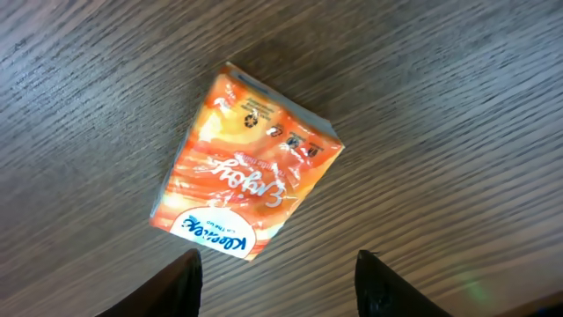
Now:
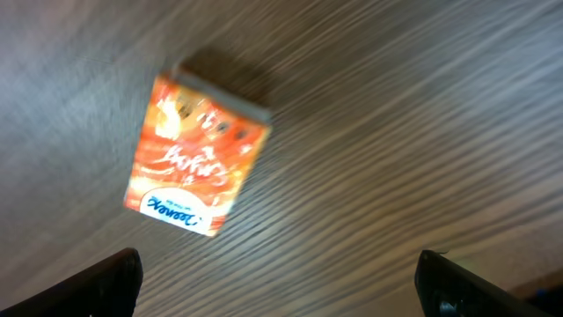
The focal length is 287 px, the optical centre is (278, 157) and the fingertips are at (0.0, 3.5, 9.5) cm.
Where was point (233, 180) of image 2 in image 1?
[290, 202]
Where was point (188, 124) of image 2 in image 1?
[252, 135]
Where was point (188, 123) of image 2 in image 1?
[252, 134]
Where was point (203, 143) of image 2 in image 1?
[265, 159]
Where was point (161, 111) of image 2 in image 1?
[221, 117]
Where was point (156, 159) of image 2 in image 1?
[201, 173]
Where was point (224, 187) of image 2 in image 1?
[278, 209]
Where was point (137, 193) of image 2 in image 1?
[171, 211]
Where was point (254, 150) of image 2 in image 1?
[322, 169]
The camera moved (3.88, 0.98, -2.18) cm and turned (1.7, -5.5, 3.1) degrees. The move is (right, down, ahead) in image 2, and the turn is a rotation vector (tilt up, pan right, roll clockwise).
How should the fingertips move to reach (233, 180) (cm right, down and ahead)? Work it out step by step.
Match in image 1: (290, 202)
Lens distortion: small
Corrected for the turn = (290, 202) rotated by (-1.7, 5.5, -3.1) degrees = (321, 210)
Parallax in x = 321 - 233 = 88 px
Pixels from centre = 321 - 278 = 43 px
Depth = (focal length * move right - pixels from centre * move ahead) / parallax = (287 * 3.88 - 43 * (-2.18)) / 88 = (1113.56 - (-93.74)) / 88 = 1207.3 / 88 = 13.7 cm
Right of the camera = (x - centre x) * depth / focal length = (233 - 278) * 13.7 / 287 = -2.1 cm
Down from the camera = (y - centre y) * depth / focal length = (180 - 157) * 13.7 / 287 = 1.1 cm
Offset = (right, down, depth) - fingertips = (-2.1, 1.1, 13.7) - (0.0, 3.5, 9.5) = (-2.1, -2.4, 4.2) cm
Would closing now pinch that exact spot? no
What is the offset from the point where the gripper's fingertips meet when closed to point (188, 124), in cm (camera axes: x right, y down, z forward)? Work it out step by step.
Match in image 1: (252, 135)
Lens distortion: small
Corrected for the turn = (252, 135) rotated by (-1.7, 5.5, -3.1) degrees = (279, 144)
Parallax in x = 279 - 188 = 91 px
Pixels from centre = 279 - 278 = 1 px
Depth = (focal length * move right - pixels from centre * move ahead) / parallax = (287 * 3.88 - 1 * (-2.18)) / 91 = (1113.56 - (-2.18)) / 91 = 1115.74 / 91 = 12.3 cm
Right of the camera = (x - centre x) * depth / focal length = (188 - 278) * 12.3 / 287 = -3.9 cm
Down from the camera = (y - centre y) * depth / focal length = (124 - 157) * 12.3 / 287 = -1.4 cm
Offset = (right, down, depth) - fingertips = (-3.9, -1.4, 12.3) - (0.0, 3.5, 9.5) = (-3.9, -4.9, 2.8) cm
Would closing now pinch that exact spot? no
